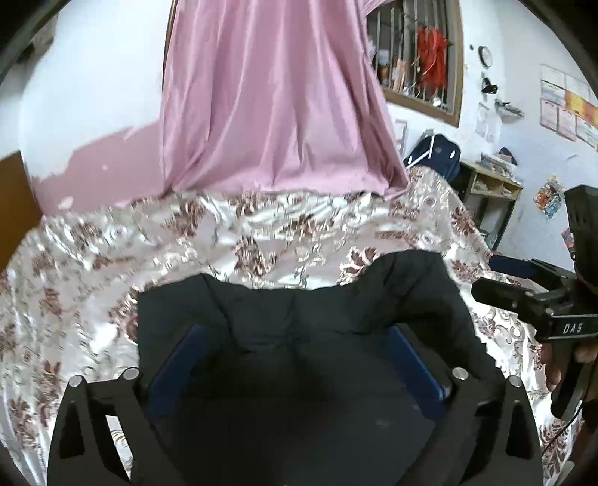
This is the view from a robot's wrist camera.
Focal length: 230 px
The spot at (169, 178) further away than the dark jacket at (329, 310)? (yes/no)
yes

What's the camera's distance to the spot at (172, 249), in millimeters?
416 millimeters

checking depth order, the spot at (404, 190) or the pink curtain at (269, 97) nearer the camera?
the pink curtain at (269, 97)

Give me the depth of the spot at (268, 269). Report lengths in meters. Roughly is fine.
0.44 meters

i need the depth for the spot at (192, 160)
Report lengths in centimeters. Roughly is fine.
71 centimeters

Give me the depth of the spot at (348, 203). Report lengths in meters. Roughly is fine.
0.73 meters

